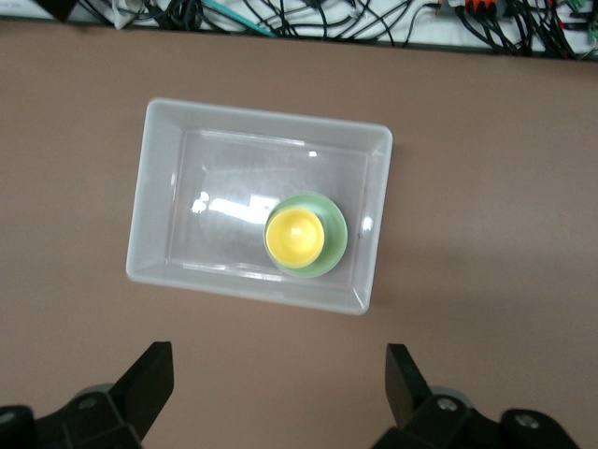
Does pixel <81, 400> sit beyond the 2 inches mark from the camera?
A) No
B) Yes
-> B) Yes
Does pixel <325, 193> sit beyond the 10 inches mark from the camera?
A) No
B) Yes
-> B) Yes
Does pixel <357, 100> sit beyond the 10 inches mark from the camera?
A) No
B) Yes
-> B) Yes
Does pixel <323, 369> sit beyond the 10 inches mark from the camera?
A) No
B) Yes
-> B) Yes
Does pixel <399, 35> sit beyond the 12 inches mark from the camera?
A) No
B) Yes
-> B) Yes
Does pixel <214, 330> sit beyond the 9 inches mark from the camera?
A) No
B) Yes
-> B) Yes
